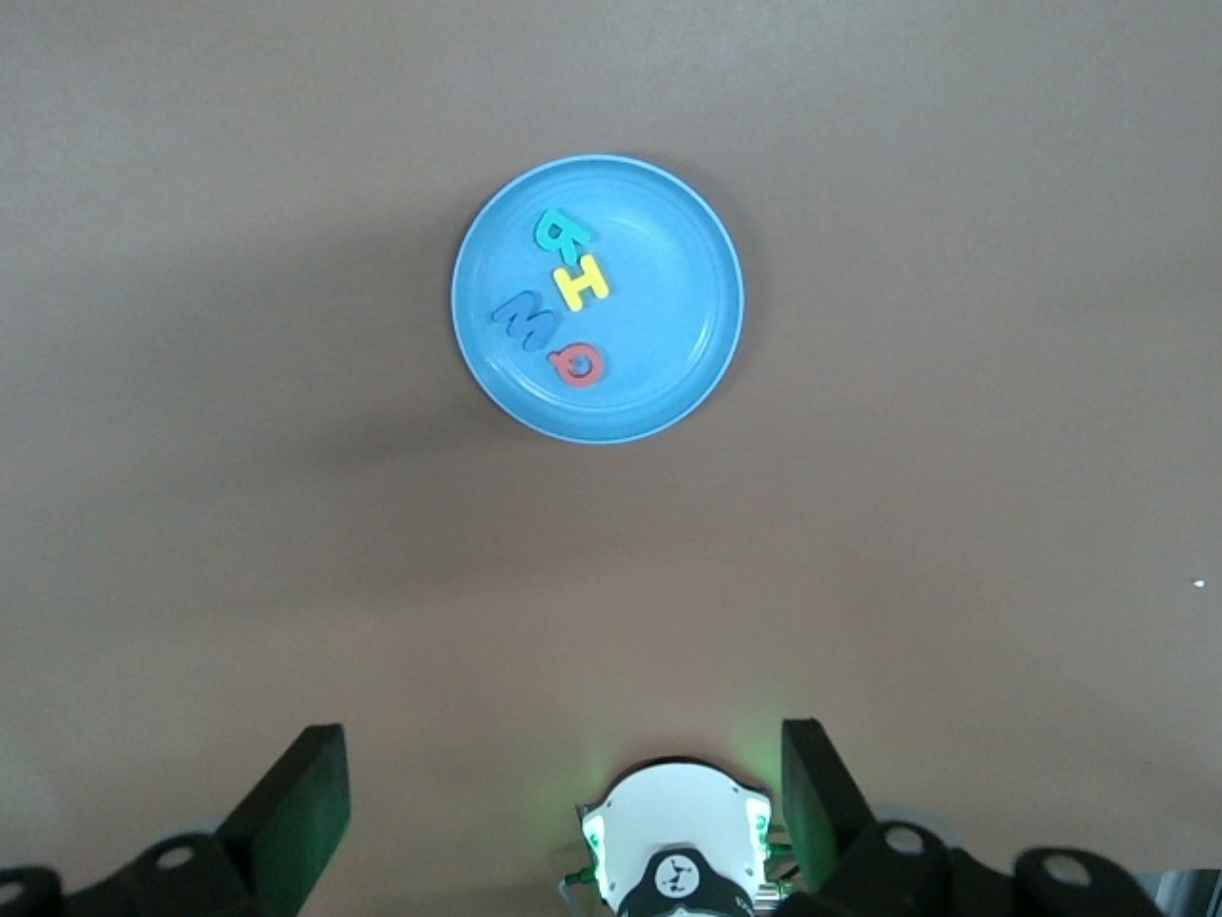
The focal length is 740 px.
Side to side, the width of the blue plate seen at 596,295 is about 19.5 cm.
